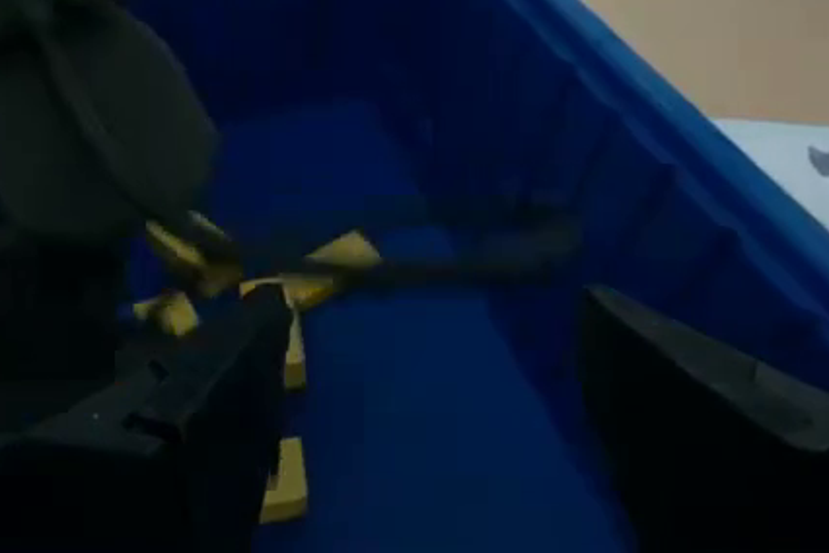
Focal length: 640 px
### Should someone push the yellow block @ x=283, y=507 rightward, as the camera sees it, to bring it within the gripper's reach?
yes

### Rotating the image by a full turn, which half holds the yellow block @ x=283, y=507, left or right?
left

